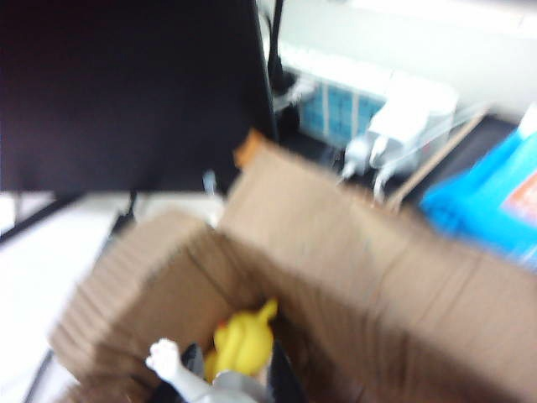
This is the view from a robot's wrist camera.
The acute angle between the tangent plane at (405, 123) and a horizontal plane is 16°.
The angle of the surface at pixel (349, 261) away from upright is 78°.
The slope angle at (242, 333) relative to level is 9°.
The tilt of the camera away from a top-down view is 46°.
